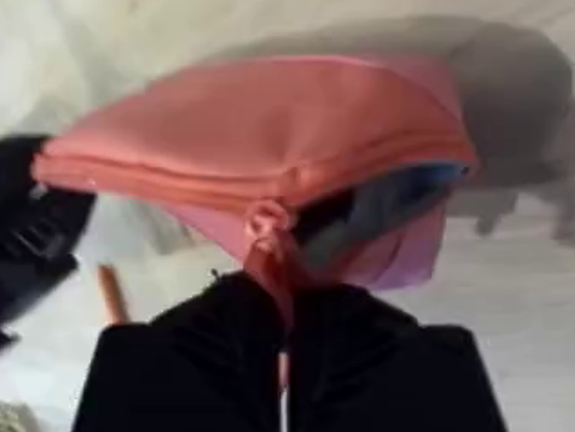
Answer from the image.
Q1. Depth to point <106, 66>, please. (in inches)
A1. Roughly 16.4 inches.

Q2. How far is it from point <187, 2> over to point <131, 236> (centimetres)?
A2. They're about 18.7 centimetres apart.

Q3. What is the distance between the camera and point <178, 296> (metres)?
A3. I'd estimate 0.458 metres.

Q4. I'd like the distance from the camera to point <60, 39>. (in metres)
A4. Around 0.441 metres.

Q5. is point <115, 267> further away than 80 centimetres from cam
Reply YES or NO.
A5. NO

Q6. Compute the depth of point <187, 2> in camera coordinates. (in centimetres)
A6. 34.6 centimetres or so.

